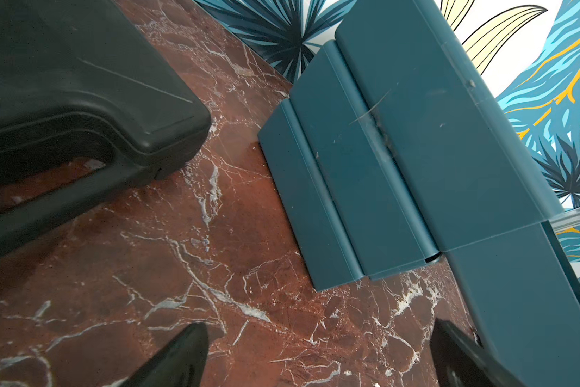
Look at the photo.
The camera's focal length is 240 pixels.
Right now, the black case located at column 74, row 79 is 19.9 cm from the gripper tips.
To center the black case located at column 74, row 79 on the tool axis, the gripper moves 15.1 cm to the left and 8.3 cm up.
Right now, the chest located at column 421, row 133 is 14.6 cm from the gripper tips.
